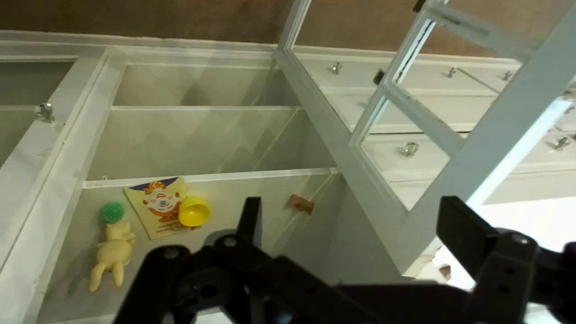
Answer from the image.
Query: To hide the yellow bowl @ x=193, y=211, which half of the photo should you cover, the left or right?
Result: left
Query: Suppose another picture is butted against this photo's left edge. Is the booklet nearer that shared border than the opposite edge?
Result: yes
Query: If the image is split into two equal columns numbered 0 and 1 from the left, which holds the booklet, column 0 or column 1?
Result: column 0
